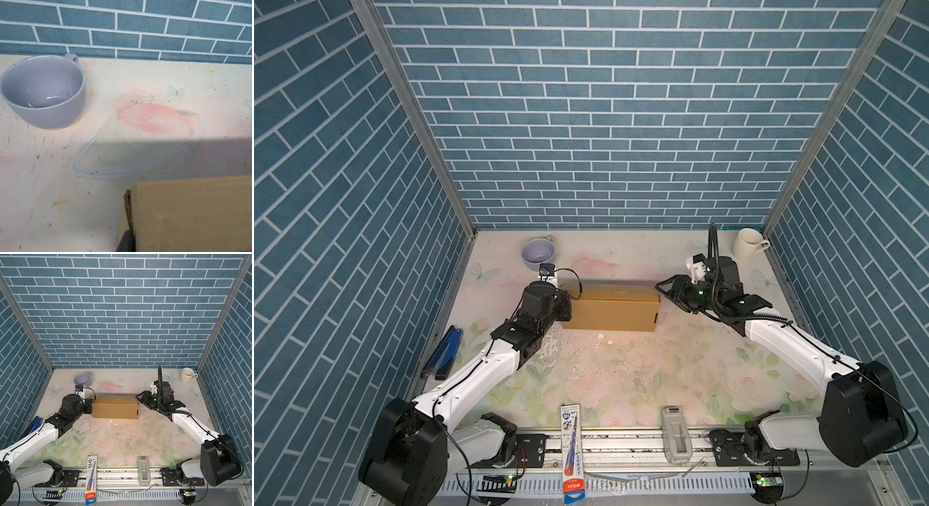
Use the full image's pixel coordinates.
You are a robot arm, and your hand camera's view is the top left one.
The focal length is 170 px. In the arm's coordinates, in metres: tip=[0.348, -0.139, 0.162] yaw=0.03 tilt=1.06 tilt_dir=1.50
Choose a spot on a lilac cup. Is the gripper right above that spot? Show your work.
Lilac cup: at (44, 91)
Spot straight below the gripper: (126, 245)
Offset right in the image ≈ -0.178 m
Offset up in the image ≈ 0.240 m
Image right, in the arm's axes = (cos(yaw), sin(yaw)) = (cos(0.03), sin(0.03)) = (1.000, 0.030)
Image up, in the arm's axes = (-sin(yaw), cos(yaw)) = (-0.030, 1.000)
Move = offset right · image right + offset up · image up = -0.178 · (1.000, 0.030) + 0.240 · (-0.030, 1.000) = (-0.185, 0.235) m
New position = tip + move = (0.348, -0.139) + (-0.185, 0.235) = (0.163, 0.096) m
Length of the move = √((-0.185)² + 0.235²) = 0.299 m
Lined up (within 0.02 m)? 0.299 ≥ 0.02, so no
